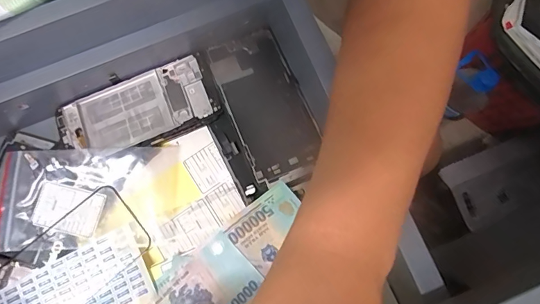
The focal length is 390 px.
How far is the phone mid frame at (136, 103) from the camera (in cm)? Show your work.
Endpoints: (62, 141), (204, 84)
Actual size: about 15.0 cm
Apparent size = sqrt((204 - 62)^2 + (141 - 84)^2) = 153 px
Depth = focal length * actual size / apparent size = 390 * 15.0 / 153 = 38.2 cm
